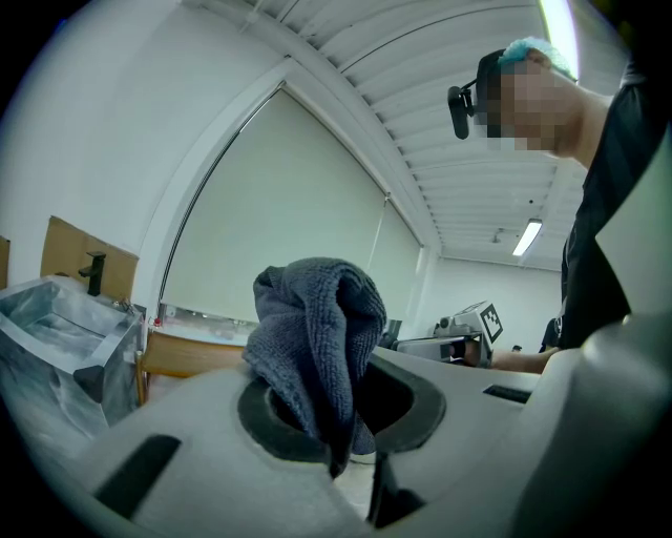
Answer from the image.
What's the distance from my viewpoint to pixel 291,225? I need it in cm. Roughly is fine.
Close to 120 centimeters.

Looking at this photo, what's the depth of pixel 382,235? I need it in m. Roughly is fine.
Roughly 2.11 meters from the viewpoint.

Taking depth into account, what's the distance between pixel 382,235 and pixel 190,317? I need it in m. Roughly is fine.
Somewhere around 2.35 meters.

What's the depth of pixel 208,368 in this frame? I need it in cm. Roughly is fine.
Roughly 51 centimeters from the viewpoint.

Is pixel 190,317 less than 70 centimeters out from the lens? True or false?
false

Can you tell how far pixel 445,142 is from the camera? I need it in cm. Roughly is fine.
It's 129 centimeters away.

